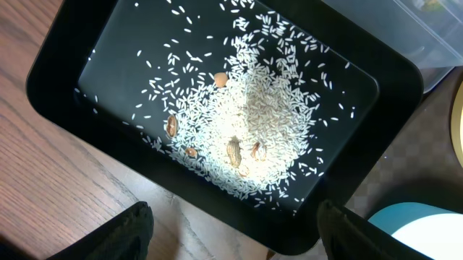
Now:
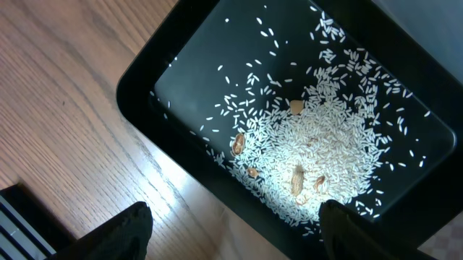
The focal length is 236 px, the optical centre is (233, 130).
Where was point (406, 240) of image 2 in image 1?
[345, 189]
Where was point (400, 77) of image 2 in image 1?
[314, 33]
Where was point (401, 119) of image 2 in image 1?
[324, 74]
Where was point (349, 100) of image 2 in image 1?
[271, 64]
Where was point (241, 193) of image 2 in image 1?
[186, 175]
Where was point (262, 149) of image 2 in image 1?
[197, 127]
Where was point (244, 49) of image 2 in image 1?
[159, 30]
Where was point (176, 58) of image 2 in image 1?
[94, 50]
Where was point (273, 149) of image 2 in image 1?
[207, 125]
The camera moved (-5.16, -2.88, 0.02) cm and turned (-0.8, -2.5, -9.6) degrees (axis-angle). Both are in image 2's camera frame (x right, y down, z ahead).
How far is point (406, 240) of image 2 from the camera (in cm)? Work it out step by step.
Same point in image 1: (345, 189)
Lens distortion: small
With the camera's turn undone = (345, 189) rotated by (0.8, 2.5, 9.6) degrees = (346, 206)
Parallax in x = 346 - 406 = -60 px
Pixels from centre = 346 - 233 = 113 px
Depth = (focal length * move right - pixels from centre * move ahead) / parallax = (236 * (-5.16) - 113 * 0.02) / (-60) = (-1217.76 - 2.26) / (-60) = -1220.02 / (-60) = 20.3 cm
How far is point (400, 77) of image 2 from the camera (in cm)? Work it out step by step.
Same point in image 1: (314, 33)
Lens distortion: small
With the camera's turn undone = (314, 33) rotated by (0.8, 2.5, 9.6) degrees = (342, 44)
Parallax in x = 342 - 400 = -58 px
Pixels from centre = 342 - 233 = 109 px
Depth = (focal length * move right - pixels from centre * move ahead) / parallax = (236 * (-5.16) - 109 * 0.02) / (-58) = (-1217.76 - 2.18) / (-58) = -1219.94 / (-58) = 21.0 cm
